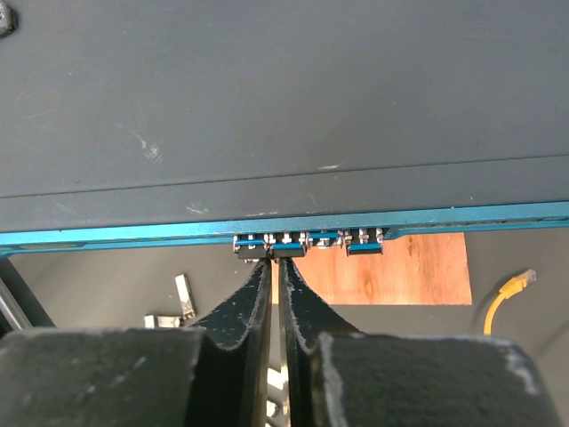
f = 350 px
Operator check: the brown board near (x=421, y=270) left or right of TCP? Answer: right
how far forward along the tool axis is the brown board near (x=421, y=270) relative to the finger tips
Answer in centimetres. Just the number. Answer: 12.1
